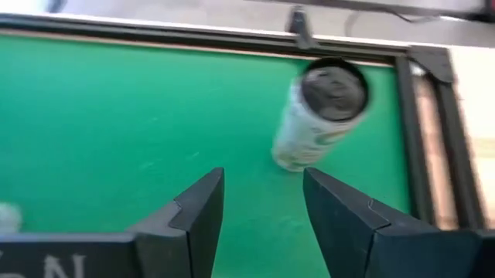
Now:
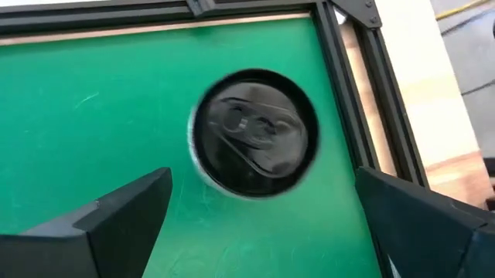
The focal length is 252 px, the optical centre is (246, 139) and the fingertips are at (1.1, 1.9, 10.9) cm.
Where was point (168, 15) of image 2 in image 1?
[281, 47]
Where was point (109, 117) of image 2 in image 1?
[221, 105]
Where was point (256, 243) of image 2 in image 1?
[304, 223]
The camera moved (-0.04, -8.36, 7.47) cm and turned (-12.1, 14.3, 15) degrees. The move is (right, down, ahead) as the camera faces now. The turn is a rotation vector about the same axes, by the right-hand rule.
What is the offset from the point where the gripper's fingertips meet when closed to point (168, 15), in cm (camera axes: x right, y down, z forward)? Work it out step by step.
Match in image 1: (281, 47)
Lens distortion: small
Without the rotation = (281, 47) rotated by (12.1, -14.3, -15) degrees = (183, -18)
Disparity in y = -18 - 15 = -33 px
Pixels from centre = -18 - 139 = -157 px
Depth = (focal length * move down - pixels from centre * move ahead) / disparity = (252 * (-8.36) - (-157) * 7.47) / (-33) = (-2106.72 - (-1172.79)) / (-33) = -933.93 / (-33) = 28.3 cm
Right of the camera: about -8.7 cm
Down from the camera: about -14.1 cm
Offset = (right, down, depth) - fingertips = (-8.7, -14.1, 28.3) - (1.1, 1.9, 10.9) = (-9.8, -16.0, 17.4) cm
Is that point where the fingertips would close? no
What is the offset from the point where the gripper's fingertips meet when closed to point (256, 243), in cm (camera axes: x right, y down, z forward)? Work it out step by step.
Match in image 1: (304, 223)
Lens distortion: small
Without the rotation = (304, 223) rotated by (12.1, -14.3, -15) degrees = (251, 157)
Disparity in y = 157 - 243 = -86 px
Pixels from centre = 157 - 139 = 18 px
Depth = (focal length * move down - pixels from centre * move ahead) / disparity = (252 * (-8.36) - 18 * 7.47) / (-86) = (-2106.72 - 134.46) / (-86) = -2241.18 / (-86) = 26.1 cm
Right of the camera = (x - centre x) * depth / focal length = (256 - 246) * 26.1 / 252 = 1.0 cm
Down from the camera = (y - centre y) * depth / focal length = (243 - 139) * 26.1 / 252 = 10.8 cm
Offset = (right, down, depth) - fingertips = (1.0, 10.8, 26.1) - (1.1, 1.9, 10.9) = (-0.1, 8.9, 15.2) cm
Is that point where the fingertips would close? no
